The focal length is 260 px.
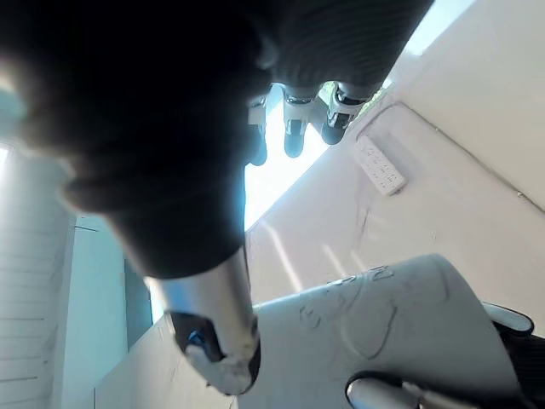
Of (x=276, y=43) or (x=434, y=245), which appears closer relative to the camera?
(x=276, y=43)

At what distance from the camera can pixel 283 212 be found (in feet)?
3.07

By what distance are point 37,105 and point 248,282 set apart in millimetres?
62

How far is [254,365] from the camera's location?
0.261 ft

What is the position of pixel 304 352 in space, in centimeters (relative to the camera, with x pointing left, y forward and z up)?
(-1.5, 10.2, -5.4)

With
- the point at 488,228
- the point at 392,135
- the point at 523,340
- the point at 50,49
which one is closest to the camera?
the point at 50,49

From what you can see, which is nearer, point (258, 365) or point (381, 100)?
point (258, 365)

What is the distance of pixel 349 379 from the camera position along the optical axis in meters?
0.09

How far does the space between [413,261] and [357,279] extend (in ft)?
0.09

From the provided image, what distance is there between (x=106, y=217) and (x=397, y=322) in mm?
101

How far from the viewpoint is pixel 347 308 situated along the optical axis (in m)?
0.10

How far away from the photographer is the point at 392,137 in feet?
2.38

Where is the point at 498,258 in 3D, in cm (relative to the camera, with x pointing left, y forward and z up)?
(-48.0, 52.8, -9.0)

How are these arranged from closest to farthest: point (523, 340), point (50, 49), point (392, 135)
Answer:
1. point (50, 49)
2. point (523, 340)
3. point (392, 135)

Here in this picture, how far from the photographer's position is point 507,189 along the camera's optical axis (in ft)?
1.76

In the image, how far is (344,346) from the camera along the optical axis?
0.10 m

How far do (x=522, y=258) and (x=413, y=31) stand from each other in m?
0.64

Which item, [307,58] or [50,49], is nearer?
[50,49]

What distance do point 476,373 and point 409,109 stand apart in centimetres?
78.2

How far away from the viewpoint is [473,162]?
58.5 centimetres

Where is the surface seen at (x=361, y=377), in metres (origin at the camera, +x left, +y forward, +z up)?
(-0.034, 0.092, -0.058)

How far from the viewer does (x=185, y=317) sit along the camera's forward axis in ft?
0.21
